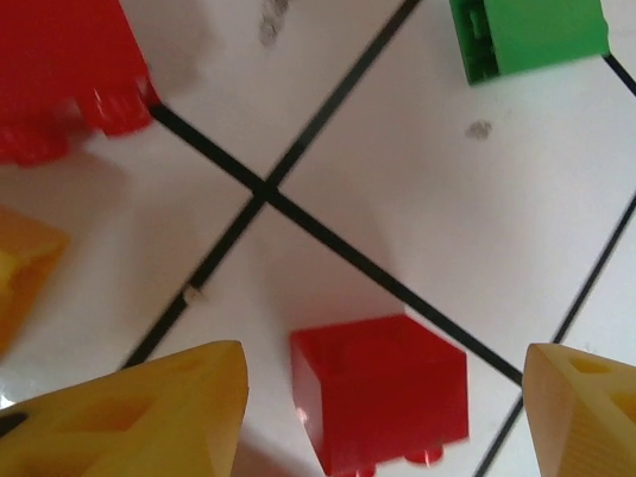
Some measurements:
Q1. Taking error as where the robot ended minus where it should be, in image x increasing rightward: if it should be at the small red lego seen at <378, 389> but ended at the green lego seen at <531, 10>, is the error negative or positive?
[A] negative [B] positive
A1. [B]

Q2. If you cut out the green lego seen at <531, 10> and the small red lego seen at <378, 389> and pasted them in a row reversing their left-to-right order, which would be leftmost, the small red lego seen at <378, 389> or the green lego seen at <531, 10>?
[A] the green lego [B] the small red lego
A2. [A]

